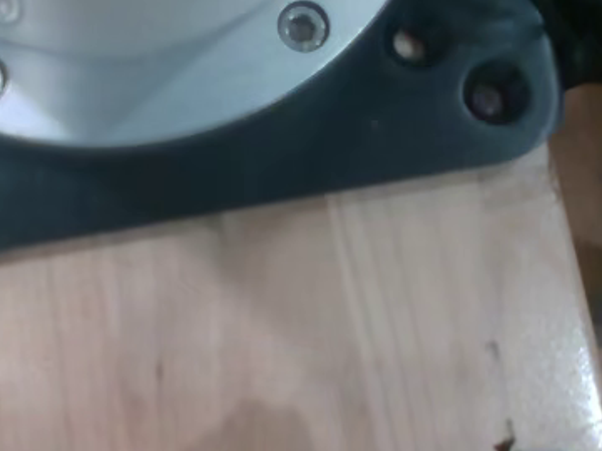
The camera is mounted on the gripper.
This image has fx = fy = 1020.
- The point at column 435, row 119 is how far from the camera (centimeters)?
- 18.6 cm
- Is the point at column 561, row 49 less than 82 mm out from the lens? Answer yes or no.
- no
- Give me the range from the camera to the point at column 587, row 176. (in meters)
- 0.973 m
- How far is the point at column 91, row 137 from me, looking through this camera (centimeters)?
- 15.8 cm
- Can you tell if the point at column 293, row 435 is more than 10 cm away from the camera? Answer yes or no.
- yes
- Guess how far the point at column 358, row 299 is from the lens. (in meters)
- 0.186 m
